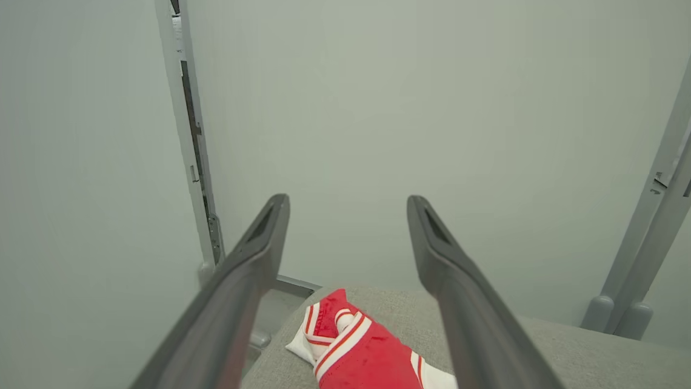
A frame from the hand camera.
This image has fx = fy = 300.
From the lens, the surface at (151, 211) is about 0.50 metres away.
The additional distance from the camera to the surface at (563, 195), beyond the surface at (351, 364), is 0.30 metres.
The camera sees the surface at (222, 331) at a depth of 0.06 metres.
